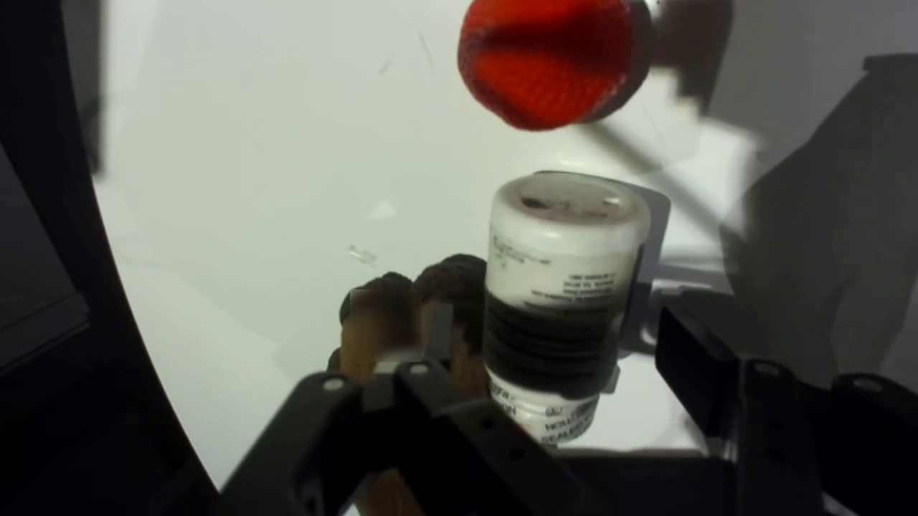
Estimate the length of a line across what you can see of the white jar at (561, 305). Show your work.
Real size ≈ 4.4 cm
Edge pixels: (485, 280), (623, 326)
Size in pixels = √((623 − 485)² + (326 − 280)²) = 145 px
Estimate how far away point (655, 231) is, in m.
0.17
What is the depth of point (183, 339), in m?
0.33
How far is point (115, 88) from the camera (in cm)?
24.8
